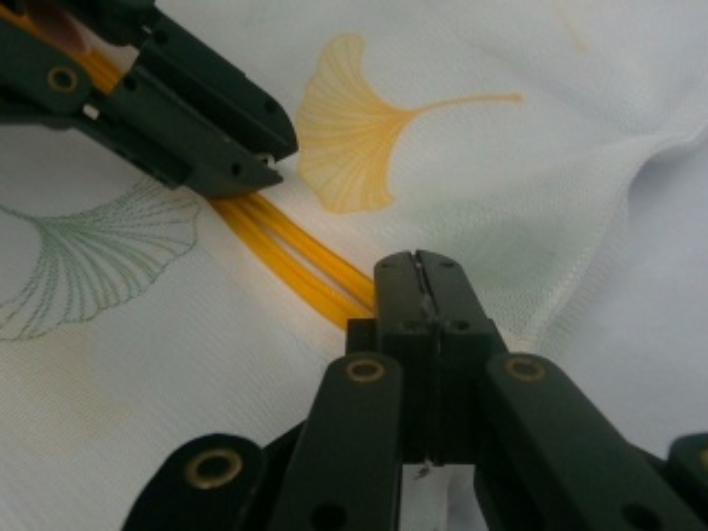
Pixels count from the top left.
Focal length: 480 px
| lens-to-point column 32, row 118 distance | 9.4 centimetres |
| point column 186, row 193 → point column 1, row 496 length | 8.7 centimetres |
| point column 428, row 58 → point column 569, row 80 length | 3.9 centimetres |
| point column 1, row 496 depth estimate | 11.9 centimetres |
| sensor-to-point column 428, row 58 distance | 13.7 centimetres |
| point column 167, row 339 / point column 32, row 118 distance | 5.8 centimetres |
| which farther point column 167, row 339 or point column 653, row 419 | Point column 167, row 339 |
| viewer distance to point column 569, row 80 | 12.6 centimetres |
